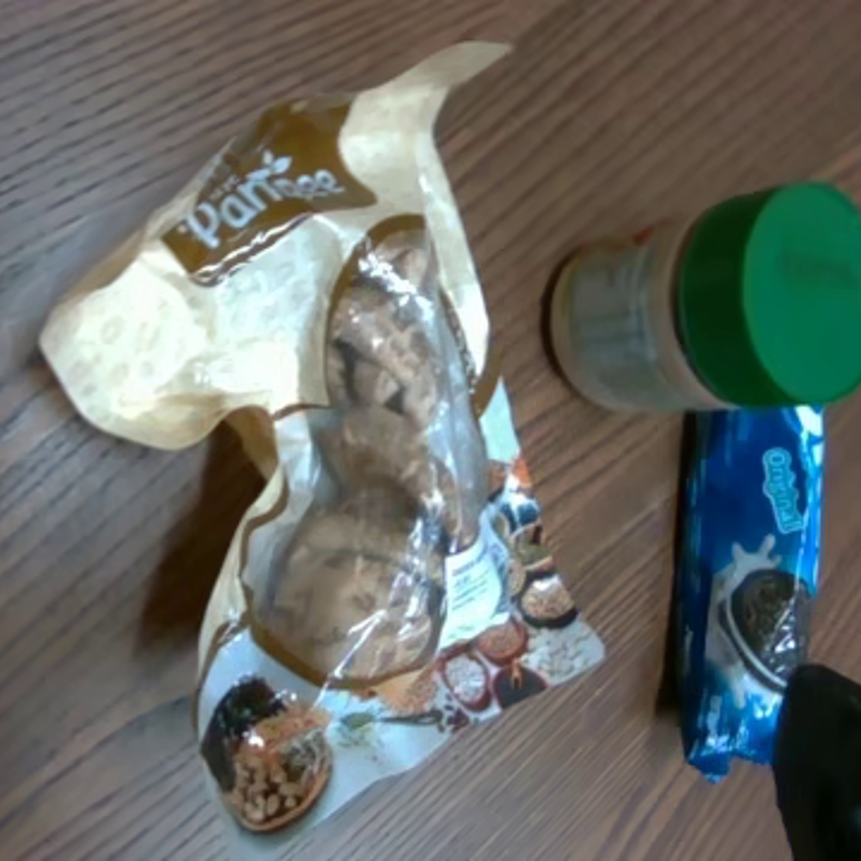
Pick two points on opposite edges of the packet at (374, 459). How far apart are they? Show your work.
Physical size: about 18.2 cm
Edge pixels: (247, 132), (476, 720)
Apparent size = sqrt((476 - 247)^2 + (720 - 132)^2) = 631 px
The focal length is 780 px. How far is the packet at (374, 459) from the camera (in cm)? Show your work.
Depth = focal length * physical size / apparent size = 780 * 18.2 / 631 = 22.5 cm
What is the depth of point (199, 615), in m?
0.232
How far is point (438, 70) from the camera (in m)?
0.249
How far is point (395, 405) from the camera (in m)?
0.223
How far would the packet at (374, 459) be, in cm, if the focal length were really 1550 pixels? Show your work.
Depth = focal length * physical size / apparent size = 1550 * 18.2 / 631 = 44.7 cm
